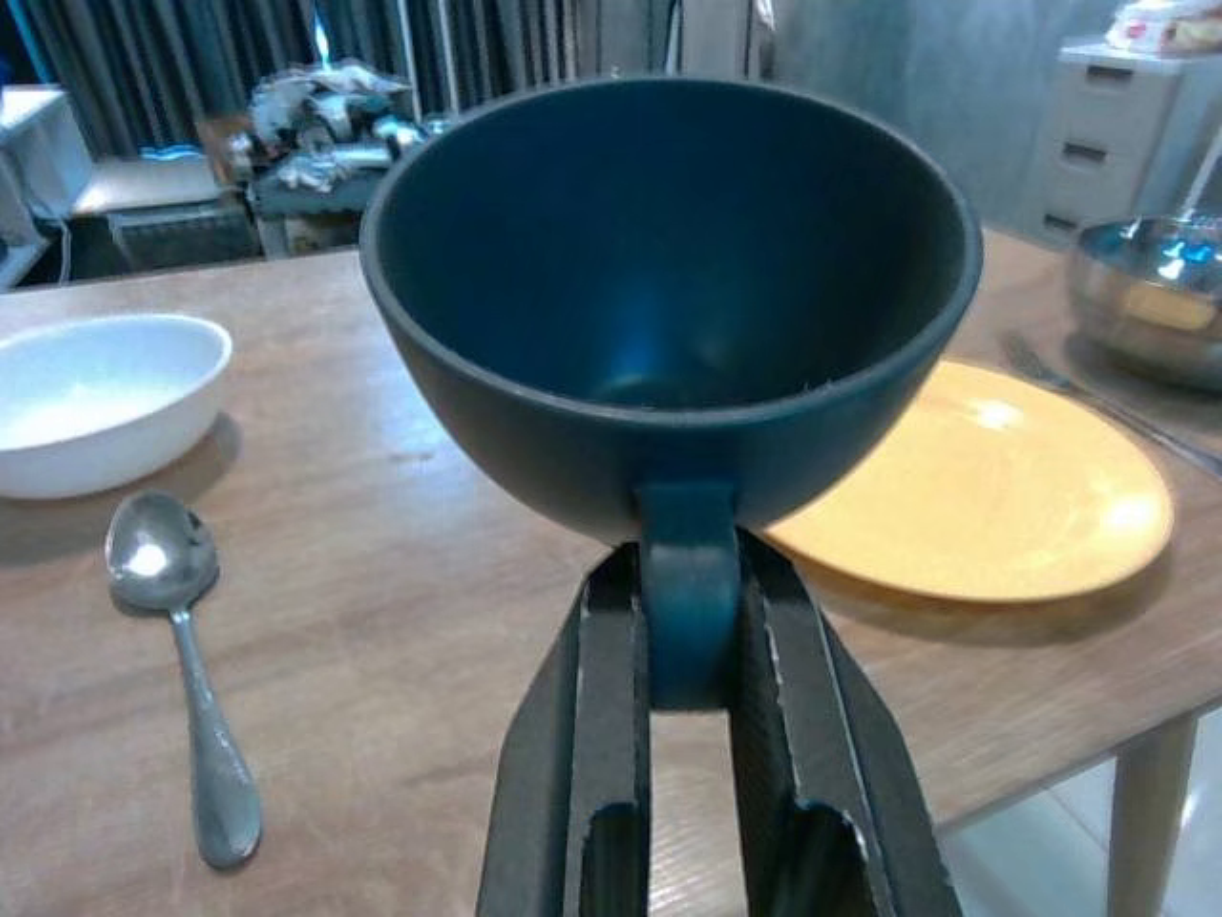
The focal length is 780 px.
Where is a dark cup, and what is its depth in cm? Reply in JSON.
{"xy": [663, 297], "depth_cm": 16.9}
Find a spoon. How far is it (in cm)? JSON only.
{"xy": [163, 564], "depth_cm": 31.3}
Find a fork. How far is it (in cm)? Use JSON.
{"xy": [1024, 362], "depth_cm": 47.2}
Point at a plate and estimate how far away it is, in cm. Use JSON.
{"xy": [1003, 495], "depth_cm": 34.6}
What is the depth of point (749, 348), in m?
0.167
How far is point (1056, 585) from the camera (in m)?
0.293
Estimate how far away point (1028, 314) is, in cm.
53.8
